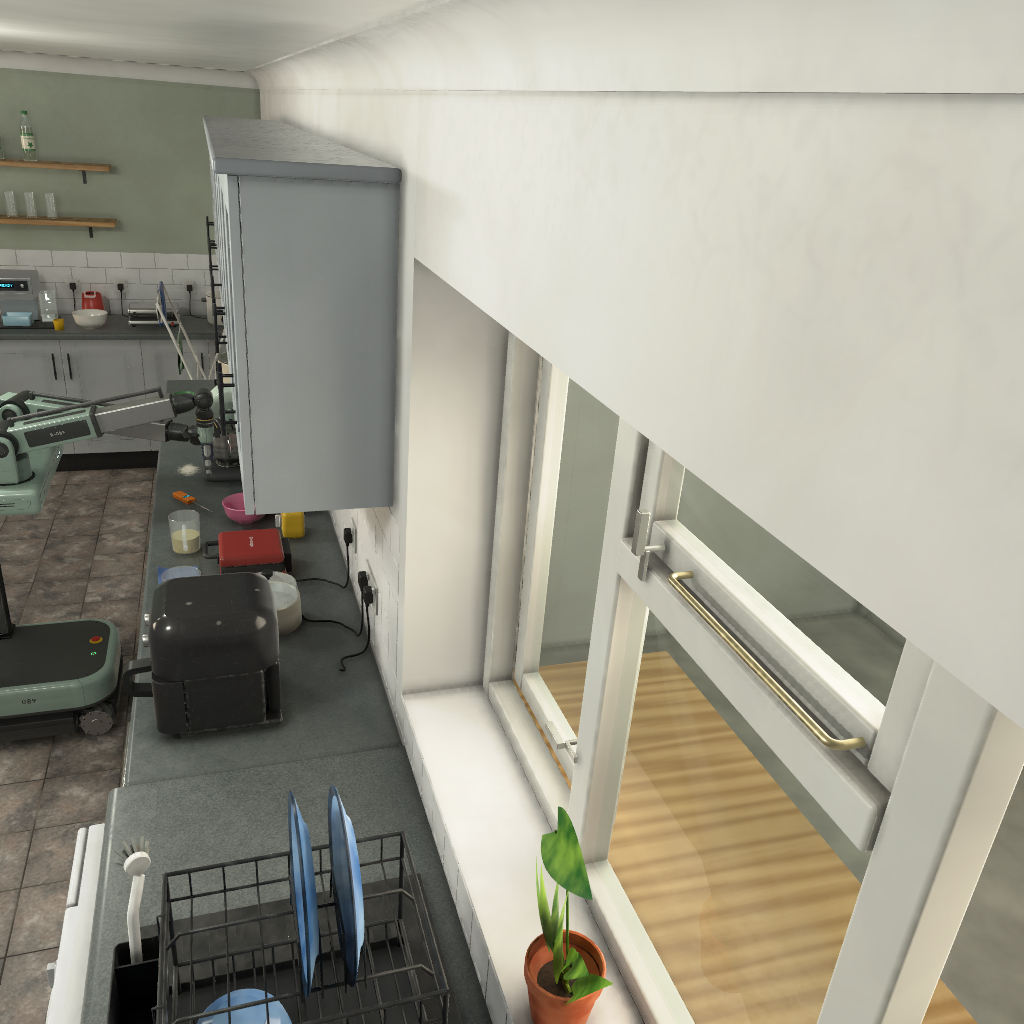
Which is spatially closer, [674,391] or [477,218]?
[674,391]

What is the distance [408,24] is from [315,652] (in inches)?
63.78

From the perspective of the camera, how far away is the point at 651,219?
2.544ft

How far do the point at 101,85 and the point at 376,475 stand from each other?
180.81 inches

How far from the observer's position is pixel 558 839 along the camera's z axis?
125.1 centimetres

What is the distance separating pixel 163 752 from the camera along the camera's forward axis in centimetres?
201.2

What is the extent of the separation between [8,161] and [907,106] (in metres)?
5.832

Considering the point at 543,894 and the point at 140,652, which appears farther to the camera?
the point at 140,652

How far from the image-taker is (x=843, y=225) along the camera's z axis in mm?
542

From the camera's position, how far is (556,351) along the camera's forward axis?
1.010 meters

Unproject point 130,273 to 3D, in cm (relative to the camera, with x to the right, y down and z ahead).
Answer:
(-246.8, -154.3, 568.9)

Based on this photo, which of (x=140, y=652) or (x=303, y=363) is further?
(x=140, y=652)

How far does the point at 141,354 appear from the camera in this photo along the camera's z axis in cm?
546.6

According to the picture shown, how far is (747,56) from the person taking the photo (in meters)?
0.612

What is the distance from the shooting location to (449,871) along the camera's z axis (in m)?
1.712

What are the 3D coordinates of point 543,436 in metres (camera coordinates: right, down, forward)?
(0.065, -0.156, 1.818)

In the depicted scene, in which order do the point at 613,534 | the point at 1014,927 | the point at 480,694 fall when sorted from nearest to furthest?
the point at 613,534
the point at 480,694
the point at 1014,927

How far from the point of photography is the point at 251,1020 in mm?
1329

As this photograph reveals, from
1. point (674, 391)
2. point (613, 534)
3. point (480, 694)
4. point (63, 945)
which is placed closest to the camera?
point (674, 391)

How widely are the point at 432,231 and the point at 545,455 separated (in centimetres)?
52.2

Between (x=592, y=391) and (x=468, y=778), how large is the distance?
3.830 feet

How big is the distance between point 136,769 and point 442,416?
1.043 meters

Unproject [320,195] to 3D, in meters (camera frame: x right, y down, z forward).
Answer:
(-0.371, -0.613, 1.703)
